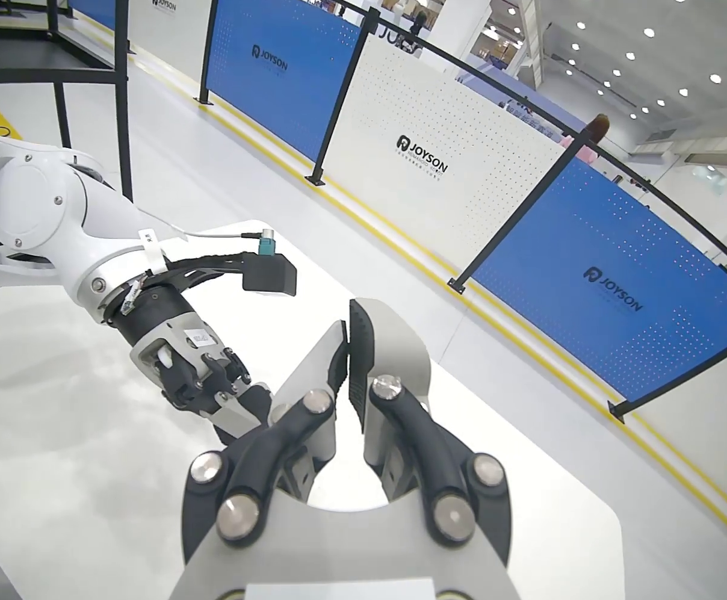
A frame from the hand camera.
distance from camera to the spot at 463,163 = 160 centimetres
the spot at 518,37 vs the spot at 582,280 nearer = the spot at 582,280
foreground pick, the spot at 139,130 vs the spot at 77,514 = the spot at 77,514
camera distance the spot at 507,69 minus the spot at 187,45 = 384 centimetres
